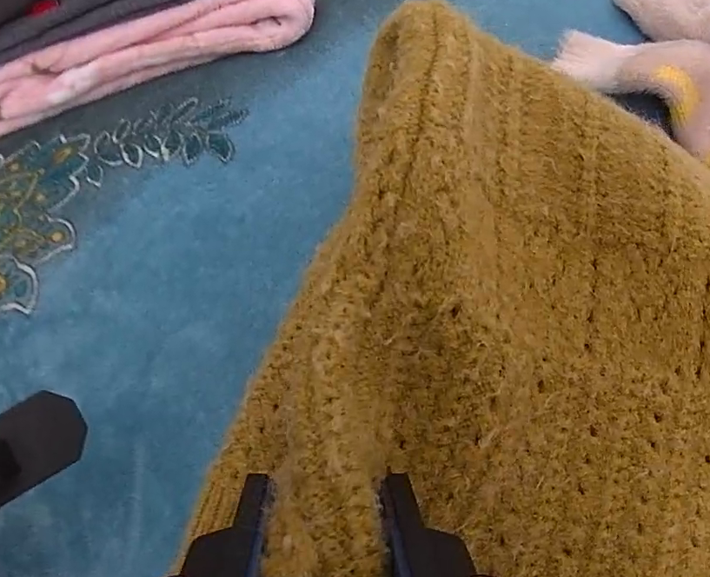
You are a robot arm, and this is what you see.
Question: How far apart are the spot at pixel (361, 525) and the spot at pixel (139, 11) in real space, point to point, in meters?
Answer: 0.344

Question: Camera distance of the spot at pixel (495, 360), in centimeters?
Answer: 11.8

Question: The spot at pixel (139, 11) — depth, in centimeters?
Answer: 30.3

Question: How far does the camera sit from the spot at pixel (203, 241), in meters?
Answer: 0.242

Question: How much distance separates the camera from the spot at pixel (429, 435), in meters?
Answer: 0.114

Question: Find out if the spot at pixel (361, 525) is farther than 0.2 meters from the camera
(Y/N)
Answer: N

